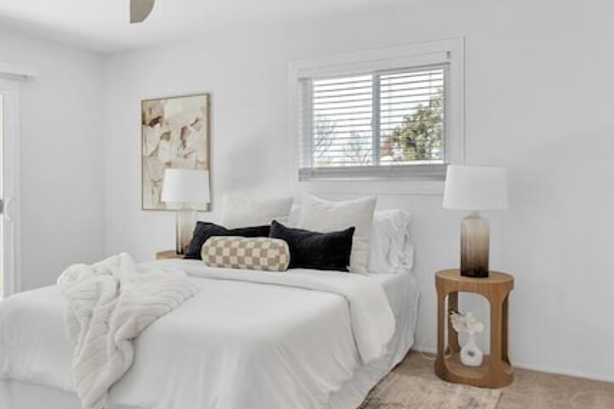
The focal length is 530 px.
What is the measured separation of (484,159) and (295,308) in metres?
1.79

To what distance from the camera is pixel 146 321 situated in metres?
2.16

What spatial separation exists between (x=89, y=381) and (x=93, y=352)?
0.36 feet

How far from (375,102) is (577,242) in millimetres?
1626

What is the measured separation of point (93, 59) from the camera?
197 inches

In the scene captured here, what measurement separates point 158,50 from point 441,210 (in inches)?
114

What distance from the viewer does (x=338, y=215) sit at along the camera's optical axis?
3.48m

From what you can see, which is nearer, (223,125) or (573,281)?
(573,281)

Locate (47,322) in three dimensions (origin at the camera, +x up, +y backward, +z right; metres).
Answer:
(-0.52, -2.38, -1.15)

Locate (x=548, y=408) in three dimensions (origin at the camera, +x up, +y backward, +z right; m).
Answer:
(-1.07, -2.80, 1.27)

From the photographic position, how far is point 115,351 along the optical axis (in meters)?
2.09

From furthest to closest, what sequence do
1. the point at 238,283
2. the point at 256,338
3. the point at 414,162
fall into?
1. the point at 414,162
2. the point at 238,283
3. the point at 256,338

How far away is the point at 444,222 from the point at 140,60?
10.2ft

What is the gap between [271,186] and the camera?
4.25m

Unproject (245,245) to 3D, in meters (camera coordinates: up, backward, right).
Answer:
(-0.25, -3.28, -0.38)

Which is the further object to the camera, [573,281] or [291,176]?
[291,176]

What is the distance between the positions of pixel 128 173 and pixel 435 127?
115 inches

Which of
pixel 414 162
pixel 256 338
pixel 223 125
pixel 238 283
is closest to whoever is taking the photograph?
pixel 256 338

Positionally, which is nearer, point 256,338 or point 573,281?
point 256,338

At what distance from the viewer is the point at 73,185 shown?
4.83 meters

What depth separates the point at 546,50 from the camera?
3277 mm

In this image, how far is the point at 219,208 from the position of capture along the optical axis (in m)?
4.46

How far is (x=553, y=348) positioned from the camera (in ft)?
10.9
